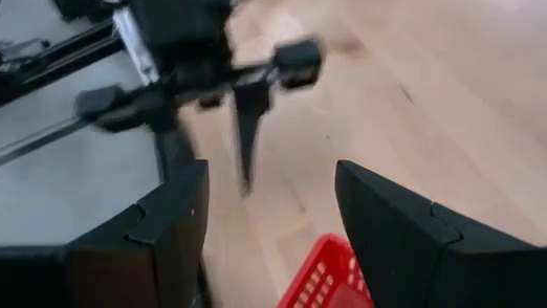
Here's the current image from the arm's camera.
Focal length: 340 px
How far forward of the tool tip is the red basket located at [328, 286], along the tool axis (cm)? Roughly 8.1 centimetres
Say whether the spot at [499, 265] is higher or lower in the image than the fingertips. Lower
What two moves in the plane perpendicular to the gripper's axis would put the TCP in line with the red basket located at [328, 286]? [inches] 1.8 inches to the right and 5.3 inches down
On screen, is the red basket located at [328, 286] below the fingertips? Yes
